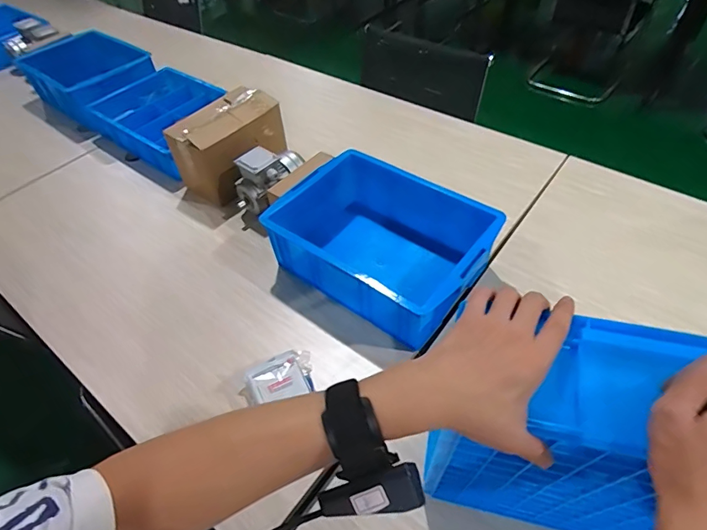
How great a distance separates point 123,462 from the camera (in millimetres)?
301

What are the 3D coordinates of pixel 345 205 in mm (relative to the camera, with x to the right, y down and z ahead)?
(-20, -146, 1083)

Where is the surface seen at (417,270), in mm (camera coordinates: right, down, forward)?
(139, 13, 953)

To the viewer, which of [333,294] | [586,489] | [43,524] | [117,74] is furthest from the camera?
[117,74]

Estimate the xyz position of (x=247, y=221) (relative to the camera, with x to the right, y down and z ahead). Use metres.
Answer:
(-0.286, -0.117, 1.189)

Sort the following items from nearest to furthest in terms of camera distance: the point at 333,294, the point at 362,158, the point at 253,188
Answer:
the point at 333,294, the point at 362,158, the point at 253,188

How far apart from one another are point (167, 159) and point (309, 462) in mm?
1240

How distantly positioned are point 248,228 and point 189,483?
892 mm

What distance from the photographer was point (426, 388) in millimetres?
311

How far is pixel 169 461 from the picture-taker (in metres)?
0.297

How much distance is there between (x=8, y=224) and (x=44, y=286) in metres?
0.267

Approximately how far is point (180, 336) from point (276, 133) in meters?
0.606

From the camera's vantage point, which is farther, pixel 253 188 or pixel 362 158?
pixel 253 188

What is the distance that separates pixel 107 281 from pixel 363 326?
0.707 m

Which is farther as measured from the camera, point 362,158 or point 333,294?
point 362,158

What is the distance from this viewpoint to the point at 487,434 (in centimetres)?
31.3

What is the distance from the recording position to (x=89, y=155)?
5.022ft

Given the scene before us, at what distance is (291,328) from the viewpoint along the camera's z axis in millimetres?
900

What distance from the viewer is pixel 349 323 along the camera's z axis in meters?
0.900

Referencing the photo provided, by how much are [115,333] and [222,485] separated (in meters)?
0.903

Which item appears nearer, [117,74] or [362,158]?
[362,158]

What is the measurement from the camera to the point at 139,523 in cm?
28.5

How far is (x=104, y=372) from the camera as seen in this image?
101.9 centimetres
